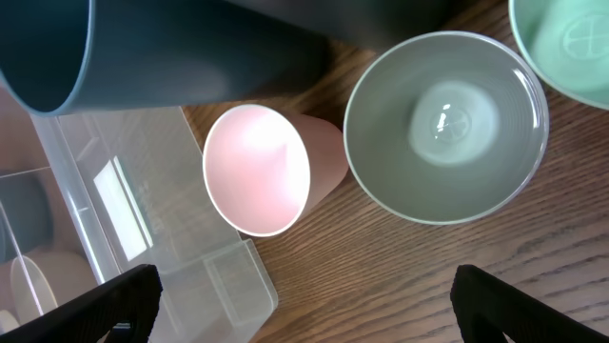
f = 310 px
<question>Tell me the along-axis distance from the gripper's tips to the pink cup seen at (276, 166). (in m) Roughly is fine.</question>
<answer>0.14</answer>
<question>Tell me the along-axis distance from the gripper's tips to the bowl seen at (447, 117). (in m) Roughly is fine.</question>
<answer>0.12</answer>
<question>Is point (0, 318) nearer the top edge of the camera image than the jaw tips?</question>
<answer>No</answer>
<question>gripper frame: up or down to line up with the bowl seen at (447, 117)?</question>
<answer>up</answer>
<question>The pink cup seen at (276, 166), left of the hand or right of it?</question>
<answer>left</answer>
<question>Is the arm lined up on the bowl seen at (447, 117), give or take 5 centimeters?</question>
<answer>No</answer>
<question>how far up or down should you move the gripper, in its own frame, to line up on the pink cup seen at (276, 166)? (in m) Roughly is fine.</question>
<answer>0.02 down</answer>
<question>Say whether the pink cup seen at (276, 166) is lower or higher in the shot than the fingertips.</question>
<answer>Higher</answer>
